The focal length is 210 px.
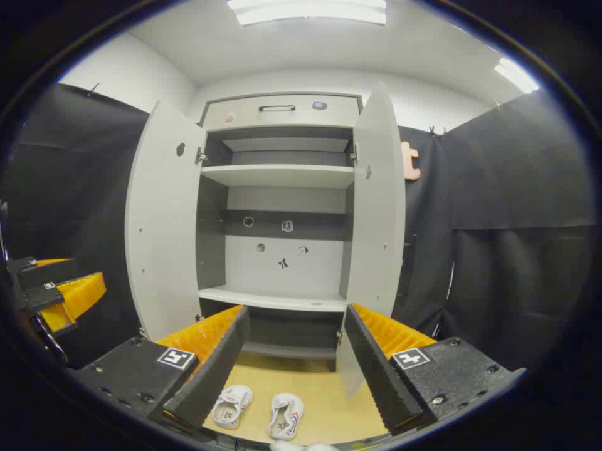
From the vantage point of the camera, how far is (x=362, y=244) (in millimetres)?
440

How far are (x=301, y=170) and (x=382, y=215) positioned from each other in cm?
32.1

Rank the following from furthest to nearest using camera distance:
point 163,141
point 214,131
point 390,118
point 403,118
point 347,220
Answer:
point 403,118
point 347,220
point 214,131
point 163,141
point 390,118

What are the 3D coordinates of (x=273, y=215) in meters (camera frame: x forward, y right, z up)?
(0.808, -0.111, 0.048)

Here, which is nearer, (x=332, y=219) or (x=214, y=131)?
(x=214, y=131)

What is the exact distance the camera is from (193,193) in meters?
0.531

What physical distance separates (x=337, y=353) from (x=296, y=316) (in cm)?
31.4

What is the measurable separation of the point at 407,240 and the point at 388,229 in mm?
812

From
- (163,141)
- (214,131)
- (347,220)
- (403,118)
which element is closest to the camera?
(163,141)

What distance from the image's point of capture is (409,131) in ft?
3.290

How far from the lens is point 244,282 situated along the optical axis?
80.3 cm

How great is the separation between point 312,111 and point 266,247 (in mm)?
609

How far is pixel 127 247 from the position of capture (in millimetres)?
276

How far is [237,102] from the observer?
559 mm

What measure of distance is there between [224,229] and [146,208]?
457 millimetres

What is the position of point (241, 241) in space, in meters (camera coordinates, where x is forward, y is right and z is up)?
(0.809, -0.250, -0.075)

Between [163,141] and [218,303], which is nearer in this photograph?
[163,141]

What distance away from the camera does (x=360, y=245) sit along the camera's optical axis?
18.01 inches

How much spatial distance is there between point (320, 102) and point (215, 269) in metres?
0.790

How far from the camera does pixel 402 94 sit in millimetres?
1090

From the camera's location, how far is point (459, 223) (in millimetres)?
859

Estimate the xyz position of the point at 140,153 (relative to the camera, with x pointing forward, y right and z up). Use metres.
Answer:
(0.284, -0.329, 0.172)

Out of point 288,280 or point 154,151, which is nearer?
point 154,151
